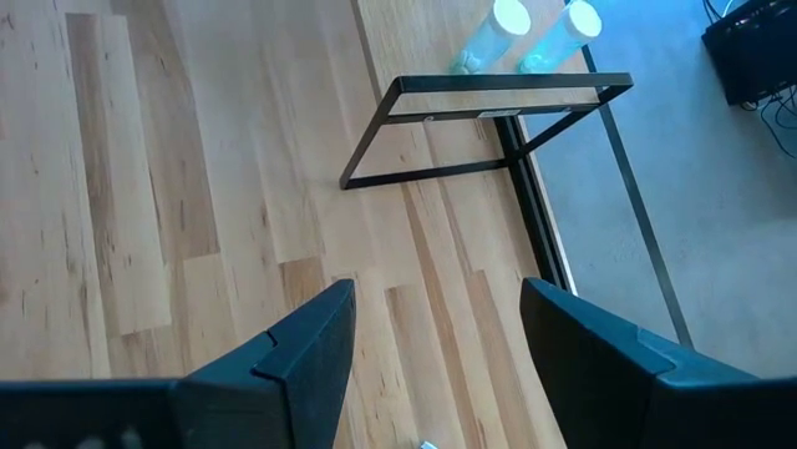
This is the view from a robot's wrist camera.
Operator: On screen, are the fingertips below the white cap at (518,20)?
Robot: yes
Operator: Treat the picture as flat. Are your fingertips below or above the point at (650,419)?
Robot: above
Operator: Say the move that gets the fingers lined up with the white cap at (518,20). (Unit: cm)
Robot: right: 6 cm, up: 9 cm
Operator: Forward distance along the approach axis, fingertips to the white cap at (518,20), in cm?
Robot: 17 cm
